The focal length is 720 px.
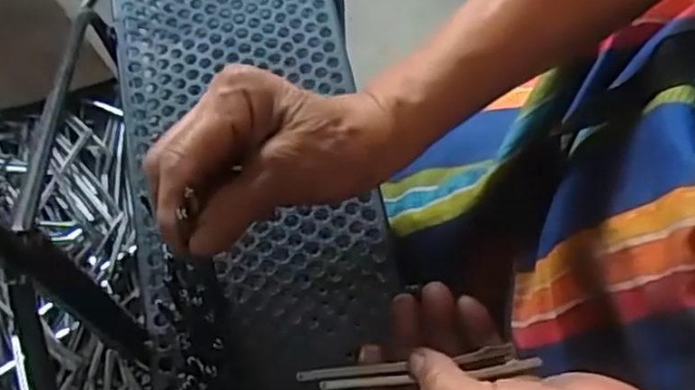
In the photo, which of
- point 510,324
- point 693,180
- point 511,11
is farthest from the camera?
point 510,324

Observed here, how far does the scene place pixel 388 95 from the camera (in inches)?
13.68

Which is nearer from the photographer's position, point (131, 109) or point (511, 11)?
point (511, 11)

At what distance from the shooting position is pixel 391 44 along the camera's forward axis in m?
1.176

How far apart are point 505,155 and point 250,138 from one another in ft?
0.685

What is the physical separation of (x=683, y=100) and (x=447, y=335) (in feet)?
0.520

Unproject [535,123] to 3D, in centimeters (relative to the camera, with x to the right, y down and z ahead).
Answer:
(12.1, -4.6, 46.4)

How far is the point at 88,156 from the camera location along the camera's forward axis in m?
0.509

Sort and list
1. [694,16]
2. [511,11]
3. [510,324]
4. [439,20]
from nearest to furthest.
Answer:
[511,11], [694,16], [510,324], [439,20]

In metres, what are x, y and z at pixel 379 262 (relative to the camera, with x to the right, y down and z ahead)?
(0.018, 0.038, 0.404)

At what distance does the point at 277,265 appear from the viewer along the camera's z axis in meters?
0.402

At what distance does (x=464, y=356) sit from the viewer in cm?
35.0

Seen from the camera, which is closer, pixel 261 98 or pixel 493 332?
pixel 261 98

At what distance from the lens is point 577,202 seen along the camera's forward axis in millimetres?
408

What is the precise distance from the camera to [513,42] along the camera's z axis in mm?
350

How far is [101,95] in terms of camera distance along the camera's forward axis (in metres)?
0.527

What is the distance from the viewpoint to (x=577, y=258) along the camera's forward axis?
1.303 ft

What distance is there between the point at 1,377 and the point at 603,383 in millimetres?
323

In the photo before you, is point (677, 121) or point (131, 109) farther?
point (131, 109)

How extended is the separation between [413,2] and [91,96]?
79.1cm

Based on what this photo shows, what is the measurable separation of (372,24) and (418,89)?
0.877 metres

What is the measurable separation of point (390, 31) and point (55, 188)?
0.798 metres

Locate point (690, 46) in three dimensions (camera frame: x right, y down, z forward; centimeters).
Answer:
(17.1, -7.4, 36.0)
